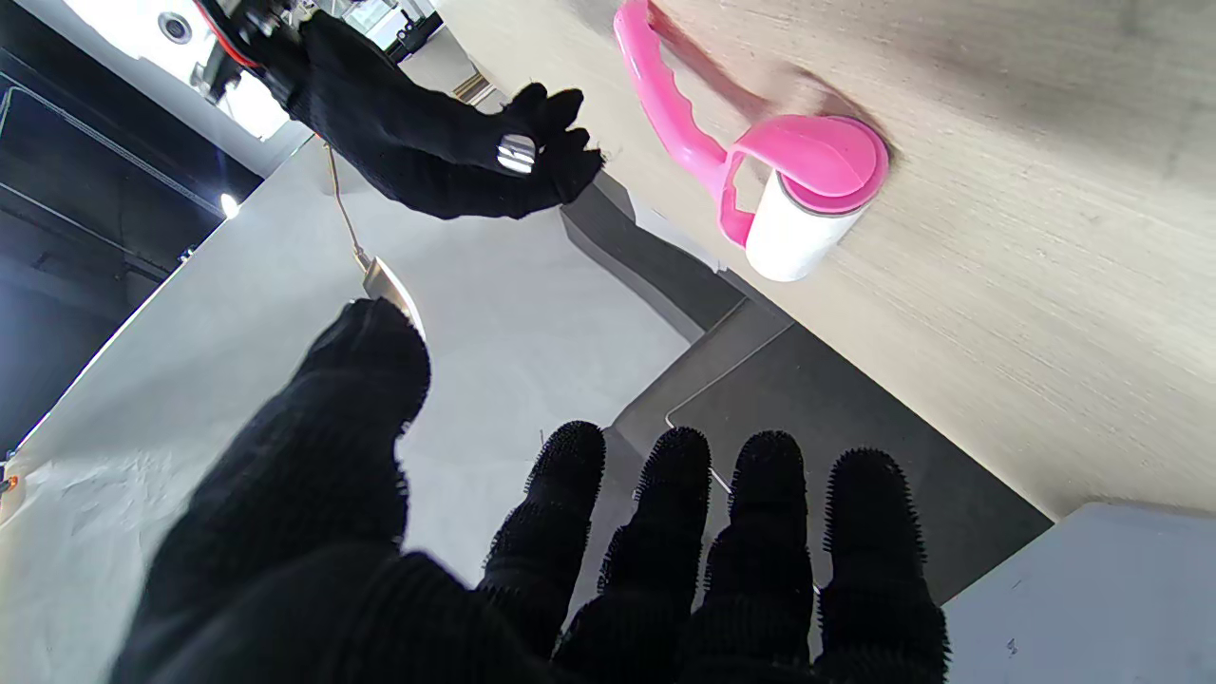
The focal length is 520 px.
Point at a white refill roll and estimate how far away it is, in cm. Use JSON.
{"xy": [795, 234], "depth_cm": 23.3}
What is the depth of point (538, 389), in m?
0.634
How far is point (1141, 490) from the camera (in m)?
0.232
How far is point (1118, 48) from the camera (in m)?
0.119
